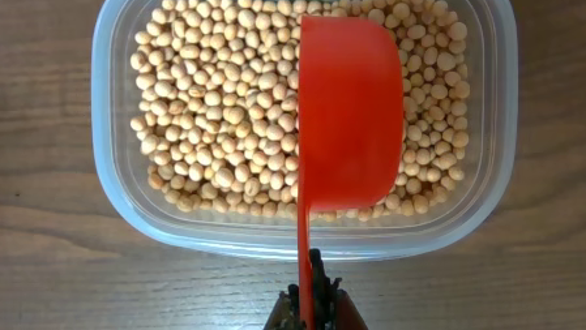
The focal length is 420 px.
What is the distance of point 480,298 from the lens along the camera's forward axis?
0.22 metres

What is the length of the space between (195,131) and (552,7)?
186 millimetres

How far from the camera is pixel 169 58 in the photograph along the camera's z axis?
0.18m

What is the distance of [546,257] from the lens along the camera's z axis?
21.5 centimetres

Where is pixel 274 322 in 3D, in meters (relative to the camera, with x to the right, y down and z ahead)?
(-0.004, 0.031, 0.083)

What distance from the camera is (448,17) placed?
167 millimetres

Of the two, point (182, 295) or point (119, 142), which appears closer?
point (119, 142)

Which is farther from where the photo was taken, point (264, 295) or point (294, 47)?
point (264, 295)

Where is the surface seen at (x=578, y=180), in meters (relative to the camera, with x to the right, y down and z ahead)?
(0.146, 0.008, 0.211)

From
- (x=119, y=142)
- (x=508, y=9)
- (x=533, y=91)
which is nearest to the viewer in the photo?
(x=508, y=9)

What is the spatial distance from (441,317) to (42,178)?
0.795 feet

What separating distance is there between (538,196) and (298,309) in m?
0.18

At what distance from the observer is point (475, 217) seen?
0.15m

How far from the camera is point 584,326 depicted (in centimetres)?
21.3

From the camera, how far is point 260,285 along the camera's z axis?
9.32 inches

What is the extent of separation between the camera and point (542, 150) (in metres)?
0.21

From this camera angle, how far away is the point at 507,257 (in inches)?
8.56

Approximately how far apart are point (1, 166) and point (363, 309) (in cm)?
22.9

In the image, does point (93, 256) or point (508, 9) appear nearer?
point (508, 9)

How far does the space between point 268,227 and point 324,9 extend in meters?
0.09

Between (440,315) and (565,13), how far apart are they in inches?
6.59

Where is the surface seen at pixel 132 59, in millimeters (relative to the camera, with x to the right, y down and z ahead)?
(-65, -43, 174)

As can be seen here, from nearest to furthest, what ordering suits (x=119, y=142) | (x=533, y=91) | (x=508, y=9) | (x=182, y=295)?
1. (x=508, y=9)
2. (x=119, y=142)
3. (x=533, y=91)
4. (x=182, y=295)
